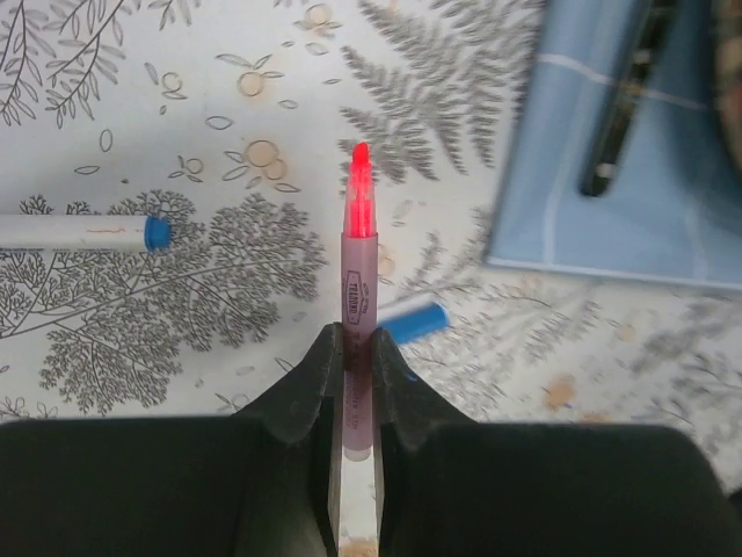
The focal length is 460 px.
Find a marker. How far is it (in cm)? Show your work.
Location: (24, 232)
Endpoints: (85, 215), (85, 250)
Apparent size = 250 − 215 = 35 px
Real size ≈ 1.2 cm
Distance from the camera = focal length × real size ÷ apparent size = 460 × 1.2 ÷ 35 = 15.8 cm
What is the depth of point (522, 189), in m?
0.192
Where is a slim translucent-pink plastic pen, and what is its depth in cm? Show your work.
Location: (359, 240)
Endpoints: (342, 301), (376, 301)
Apparent size = 376 − 342 = 34 px
Real size ≈ 1.0 cm
Distance from the camera = focal length × real size ÷ apparent size = 460 × 1.0 ÷ 34 = 13.5 cm
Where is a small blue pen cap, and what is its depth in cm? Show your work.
Location: (155, 229)
Endpoints: (157, 218), (157, 247)
Apparent size = 247 − 218 = 29 px
Real size ≈ 1.0 cm
Distance from the camera = focal length × real size ÷ apparent size = 460 × 1.0 ÷ 29 = 15.9 cm
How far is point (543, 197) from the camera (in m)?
0.196
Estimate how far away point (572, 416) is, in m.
0.250
